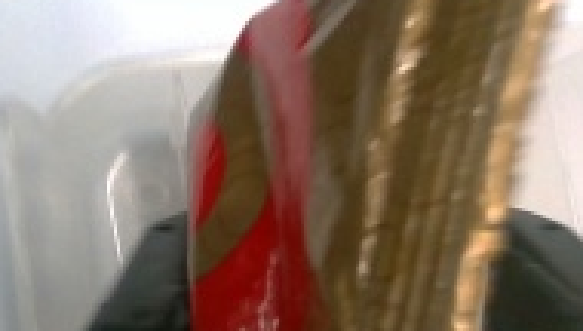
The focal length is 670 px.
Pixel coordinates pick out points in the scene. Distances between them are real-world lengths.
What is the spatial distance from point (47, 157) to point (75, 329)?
58mm

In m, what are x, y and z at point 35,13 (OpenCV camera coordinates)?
(-0.088, -0.052, 0.235)

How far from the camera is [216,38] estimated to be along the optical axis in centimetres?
24.6

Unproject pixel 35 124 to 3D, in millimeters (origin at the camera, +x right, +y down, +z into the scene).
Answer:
(-86, -14, 226)

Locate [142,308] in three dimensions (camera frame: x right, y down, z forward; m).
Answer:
(-0.017, 0.016, 0.076)

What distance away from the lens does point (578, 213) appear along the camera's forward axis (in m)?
0.261

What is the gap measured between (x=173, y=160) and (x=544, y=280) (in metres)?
0.169

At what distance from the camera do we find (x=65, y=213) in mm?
222

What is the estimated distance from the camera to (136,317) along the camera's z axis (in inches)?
2.91

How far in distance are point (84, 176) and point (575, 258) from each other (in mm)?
177

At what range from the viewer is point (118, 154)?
23.0cm

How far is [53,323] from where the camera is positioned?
8.40 inches

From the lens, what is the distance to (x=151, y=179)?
0.230 m

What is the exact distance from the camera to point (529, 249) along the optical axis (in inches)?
3.46

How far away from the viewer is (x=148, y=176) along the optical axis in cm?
23.0
